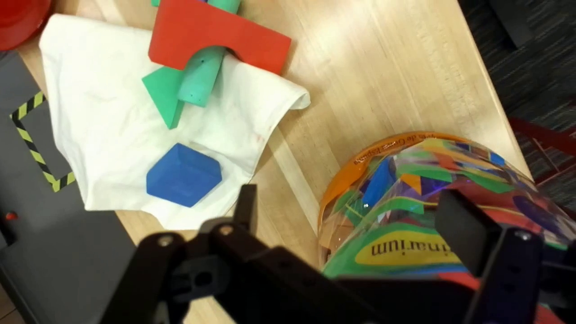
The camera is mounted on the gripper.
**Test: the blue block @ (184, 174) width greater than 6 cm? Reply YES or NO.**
YES

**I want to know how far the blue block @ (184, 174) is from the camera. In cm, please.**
roughly 44.6 cm

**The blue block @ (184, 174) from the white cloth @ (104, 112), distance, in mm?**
roughly 147 mm

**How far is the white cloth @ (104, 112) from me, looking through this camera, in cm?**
roughly 46.4 cm

